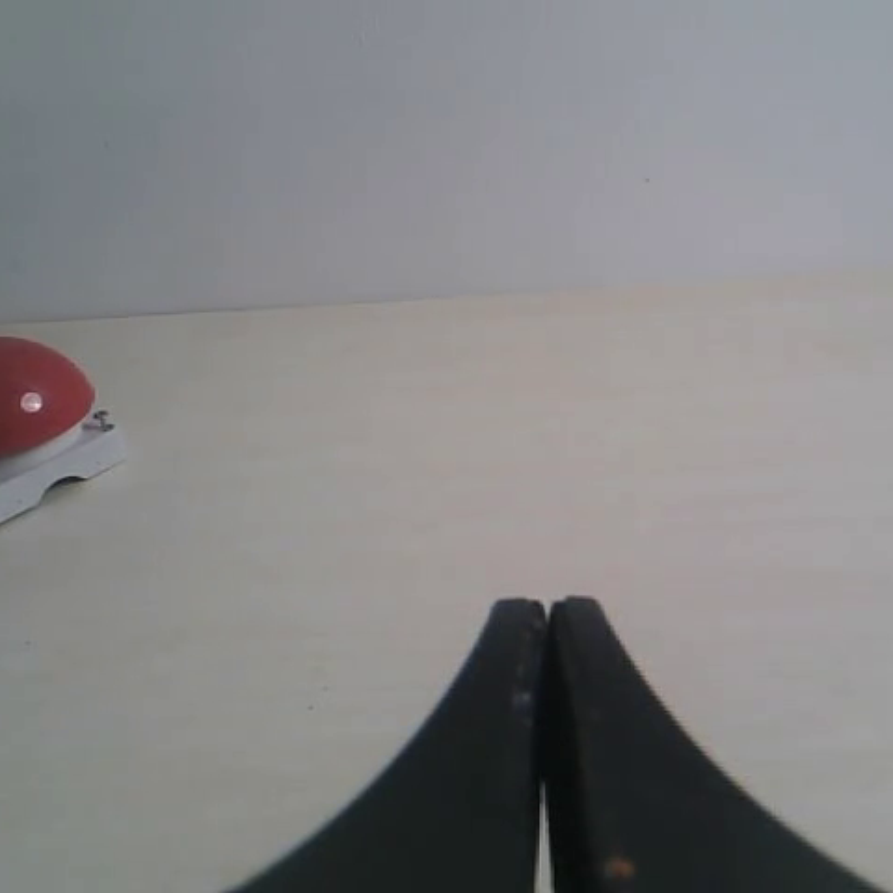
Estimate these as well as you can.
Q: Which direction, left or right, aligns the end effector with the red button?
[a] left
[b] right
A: a
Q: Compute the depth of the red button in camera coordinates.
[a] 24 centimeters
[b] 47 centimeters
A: b
